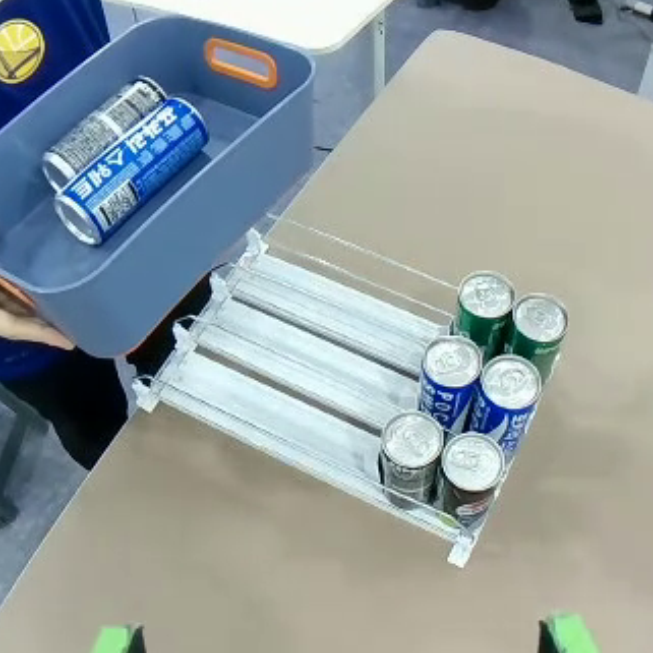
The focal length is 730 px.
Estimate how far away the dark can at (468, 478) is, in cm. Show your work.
Physical span ≈ 4.7 cm
Opposite edges: (442, 466), (494, 490)
Span in the image = √((494 − 442)² + (490 − 466)²) = 57 px
Distance = focal length × physical span / span in the image = 730 × 4.7 / 57 = 60.2 cm
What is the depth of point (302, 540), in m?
0.697
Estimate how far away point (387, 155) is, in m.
0.912
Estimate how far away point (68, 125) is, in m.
0.559
